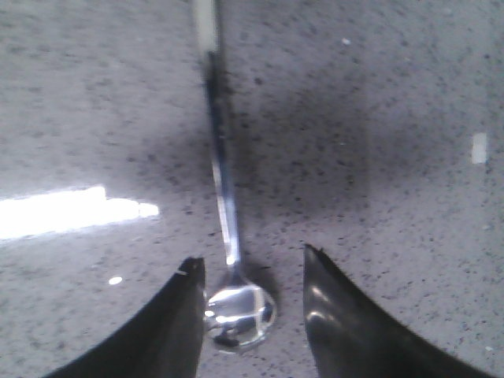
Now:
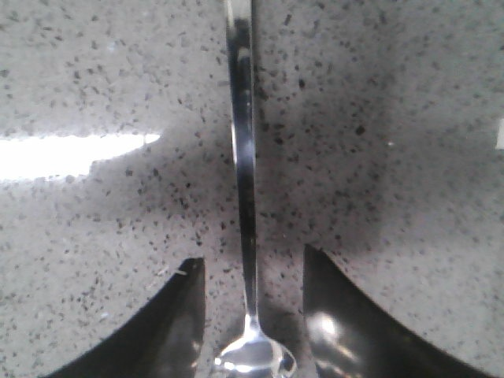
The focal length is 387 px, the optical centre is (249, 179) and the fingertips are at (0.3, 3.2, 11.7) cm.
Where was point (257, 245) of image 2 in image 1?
[234, 211]
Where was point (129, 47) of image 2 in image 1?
[129, 64]
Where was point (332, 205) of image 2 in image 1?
[290, 173]
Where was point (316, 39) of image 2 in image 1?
[265, 48]
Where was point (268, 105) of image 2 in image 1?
[234, 99]
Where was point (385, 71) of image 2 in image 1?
[319, 67]
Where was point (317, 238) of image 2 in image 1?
[282, 201]
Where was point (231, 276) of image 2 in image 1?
[215, 239]
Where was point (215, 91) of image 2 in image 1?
[194, 91]
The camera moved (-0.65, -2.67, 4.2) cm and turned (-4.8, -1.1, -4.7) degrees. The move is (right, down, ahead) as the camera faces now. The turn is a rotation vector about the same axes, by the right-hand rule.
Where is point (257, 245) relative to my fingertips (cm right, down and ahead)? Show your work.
Match in image 1: (234, 211)
Lens distortion: small
With the camera's turn undone = (234, 211) rotated by (4.8, 1.1, 4.7) degrees = (240, 178)
Disparity in y = 178 - 245 = -67 px
Pixels from centre = 178 - 179 = -1 px
Depth = (focal length × move down - pixels from centre × move ahead) / disparity = (387 × (-2.67) - (-1) × 4.2) / (-67) = (-1033.29 - (-4.2)) / (-67) = -1029.09 / (-67) = 15.4 cm
Right of the camera = (x - centre x) × depth / focal length = (257 - 249) × 15.4 / 387 = 0.3 cm
Down from the camera = (y - centre y) × depth / focal length = (245 - 179) × 15.4 / 387 = 2.6 cm
Offset = (right, down, depth) - fingertips = (0.3, 2.6, 15.4) - (0.3, 3.2, 11.7) = (0.0, -0.6, 3.7) cm
Between the fingers? no
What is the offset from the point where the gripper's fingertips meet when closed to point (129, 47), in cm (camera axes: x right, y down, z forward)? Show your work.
Match in image 1: (129, 64)
Lens distortion: small
With the camera's turn undone = (129, 64) rotated by (4.8, 1.1, 4.7) degrees = (145, 19)
Disparity in y = 19 - 47 = -28 px
Pixels from centre = 19 - 179 = -160 px
Depth = (focal length × move down - pixels from centre × move ahead) / disparity = (387 × (-2.67) - (-160) × 4.2) / (-28) = (-1033.29 - (-672)) / (-28) = -361.29 / (-28) = 12.9 cm
Right of the camera = (x - centre x) × depth / focal length = (129 - 249) × 12.9 / 387 = -4.0 cm
Down from the camera = (y - centre y) × depth / focal length = (47 - 179) × 12.9 / 387 = -4.4 cm
Offset = (right, down, depth) - fingertips = (-4.0, -4.4, 12.9) - (0.3, 3.2, 11.7) = (-4.3, -7.6, 1.2) cm
Between the fingers? no
